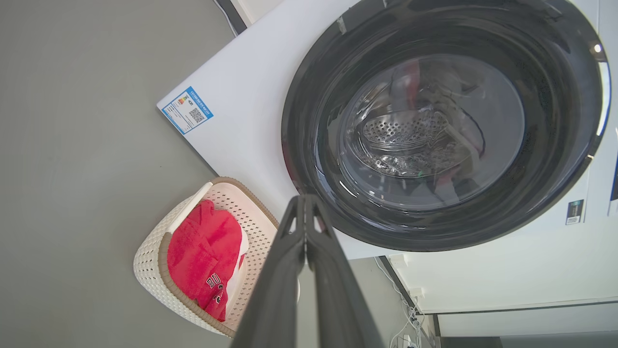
The distance from the camera to the spot at (237, 231) is 63.6cm.
The spot at (340, 226) and the spot at (530, 210) are 38.8cm apart.
Between the spot at (530, 210) and the spot at (512, 98), the one that lies farther from the camera is the spot at (530, 210).
